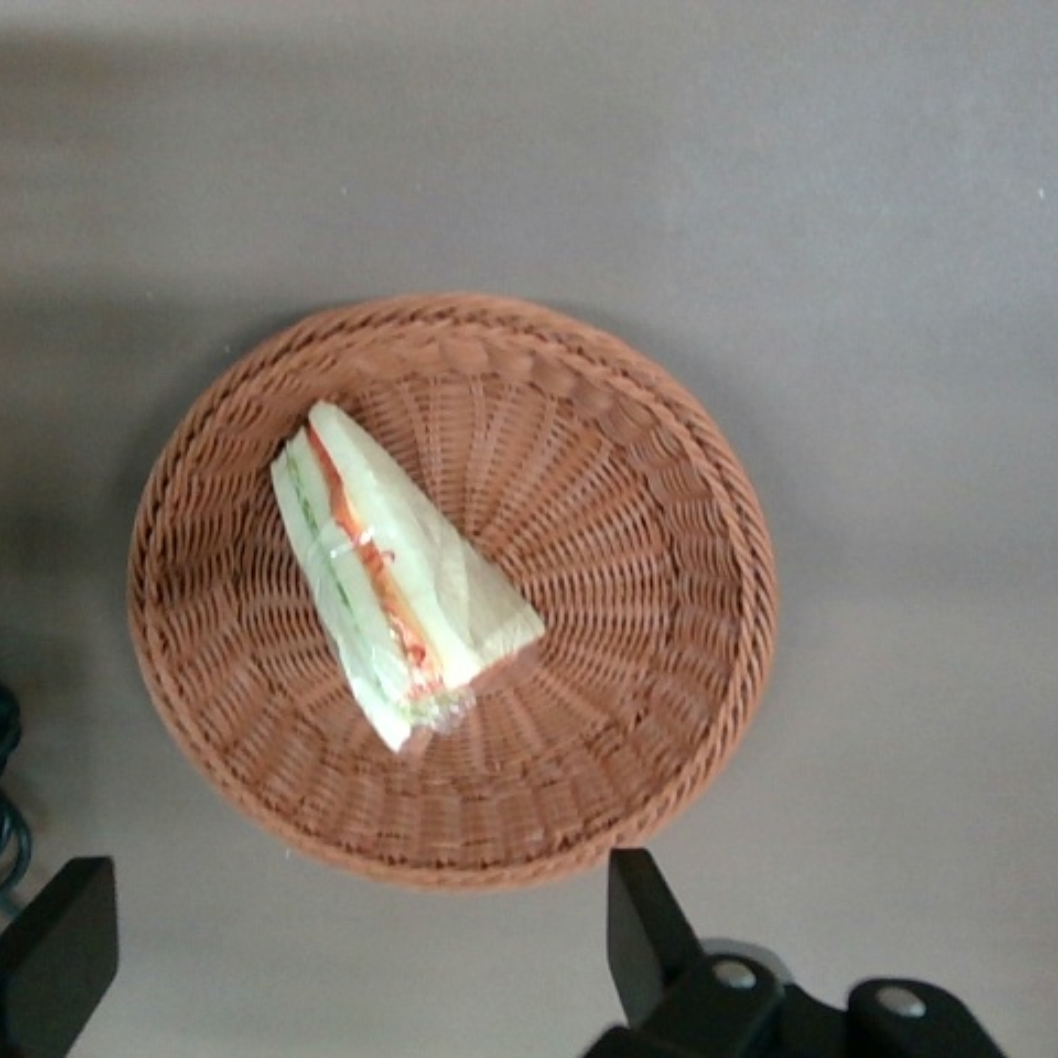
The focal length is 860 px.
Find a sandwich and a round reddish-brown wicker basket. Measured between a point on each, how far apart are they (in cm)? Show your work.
Sandwich: pixel (402, 578), depth ≈ 33.0 cm
Round reddish-brown wicker basket: pixel (633, 508), depth ≈ 40.7 cm
Gap across the image ≈ 10.7 cm
Depth gap = 40.7 - 33.0 = 7.7 cm
Total distance = sqrt(gap across the image^2 + depth gap^2) = sqrt(10.7^2 + 7.7^2) = 13.2 cm
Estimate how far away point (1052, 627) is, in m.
0.435
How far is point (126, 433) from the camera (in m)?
0.415
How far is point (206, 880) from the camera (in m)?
0.505
